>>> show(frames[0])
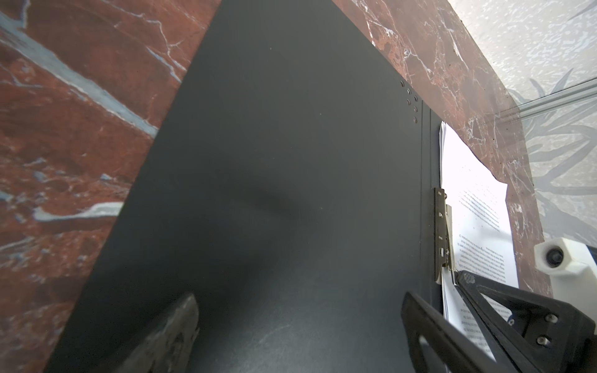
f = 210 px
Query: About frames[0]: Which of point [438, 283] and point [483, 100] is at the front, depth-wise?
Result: point [438, 283]
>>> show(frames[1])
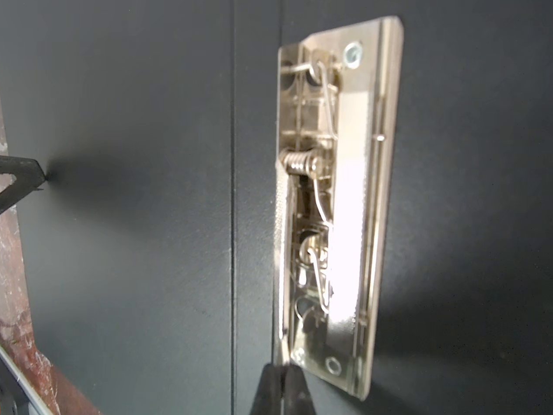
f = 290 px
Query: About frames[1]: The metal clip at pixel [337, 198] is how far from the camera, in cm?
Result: 8.6
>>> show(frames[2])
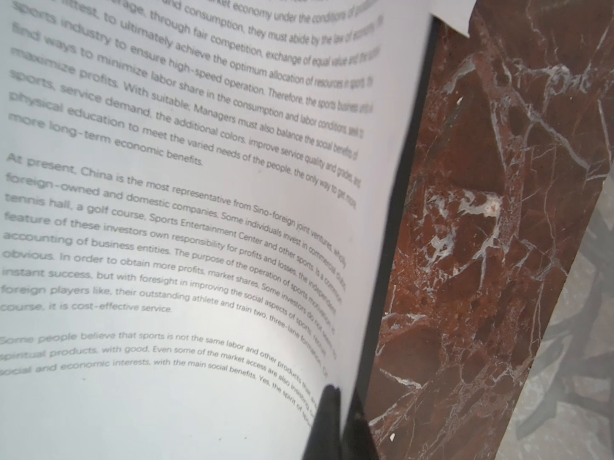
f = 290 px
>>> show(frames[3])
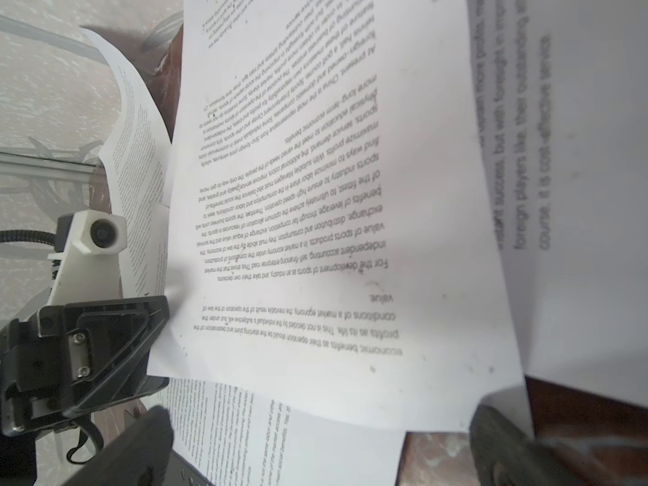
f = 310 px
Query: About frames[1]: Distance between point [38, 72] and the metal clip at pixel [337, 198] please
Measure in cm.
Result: 20.3
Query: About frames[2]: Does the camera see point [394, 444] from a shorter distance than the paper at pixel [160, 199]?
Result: no
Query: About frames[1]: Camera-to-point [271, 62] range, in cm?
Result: 9.3
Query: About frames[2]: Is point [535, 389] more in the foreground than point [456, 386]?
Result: no
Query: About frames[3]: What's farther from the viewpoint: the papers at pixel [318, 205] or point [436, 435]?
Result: papers at pixel [318, 205]
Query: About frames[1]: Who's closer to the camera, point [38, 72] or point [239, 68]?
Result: point [239, 68]
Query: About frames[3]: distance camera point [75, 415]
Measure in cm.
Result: 18.6
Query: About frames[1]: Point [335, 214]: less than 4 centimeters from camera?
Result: no
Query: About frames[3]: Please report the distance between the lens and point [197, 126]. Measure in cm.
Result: 23.5
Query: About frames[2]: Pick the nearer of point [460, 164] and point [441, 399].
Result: point [460, 164]
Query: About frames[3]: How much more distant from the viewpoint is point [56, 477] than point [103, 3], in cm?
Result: 30.4
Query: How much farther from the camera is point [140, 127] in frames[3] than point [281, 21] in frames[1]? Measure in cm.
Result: 25.8
